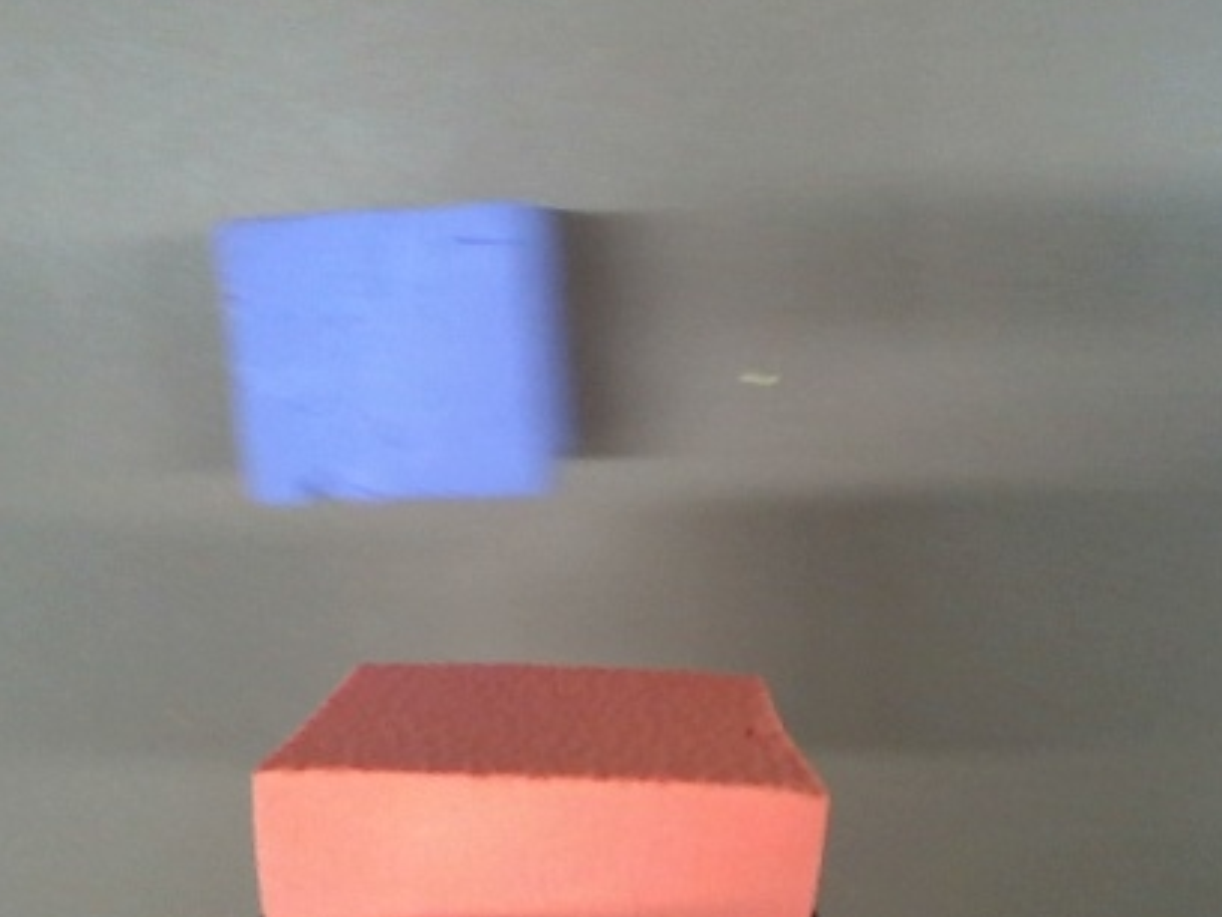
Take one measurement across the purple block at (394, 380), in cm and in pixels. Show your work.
True size ≈ 5.8 cm
Opposite edges: (385, 212), (401, 501)
Size in pixels = √((401 - 385)² + (501 - 212)²) = 289 px
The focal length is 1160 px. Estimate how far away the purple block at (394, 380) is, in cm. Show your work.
Depth = focal length × true size / size in pixels = 1160 × 5.8 / 289 = 23.3 cm
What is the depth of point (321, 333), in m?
0.230
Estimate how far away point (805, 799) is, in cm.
12.2
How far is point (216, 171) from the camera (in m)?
0.282
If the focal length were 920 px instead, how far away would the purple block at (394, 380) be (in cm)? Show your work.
Depth = focal length × true size / size in pixels = 920 × 5.8 / 289 = 18.5 cm
